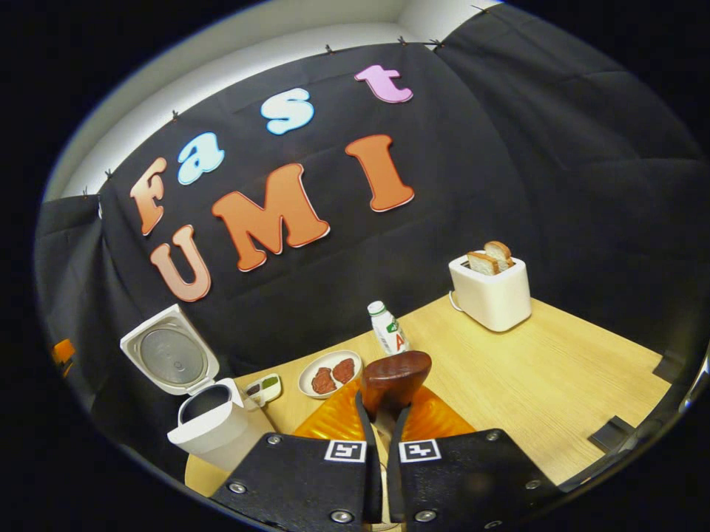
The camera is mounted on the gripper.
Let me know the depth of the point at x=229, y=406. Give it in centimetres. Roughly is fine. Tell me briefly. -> It's about 32cm away.
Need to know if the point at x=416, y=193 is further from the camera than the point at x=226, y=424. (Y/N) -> Y
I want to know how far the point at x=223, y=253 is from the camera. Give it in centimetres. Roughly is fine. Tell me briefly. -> About 78cm.
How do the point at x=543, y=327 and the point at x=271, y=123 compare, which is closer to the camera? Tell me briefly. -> That's the point at x=543, y=327.
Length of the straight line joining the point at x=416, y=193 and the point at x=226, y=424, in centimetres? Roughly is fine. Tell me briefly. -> Looks like 89cm.
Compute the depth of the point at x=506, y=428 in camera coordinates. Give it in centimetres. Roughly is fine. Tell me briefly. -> The depth is 22cm.
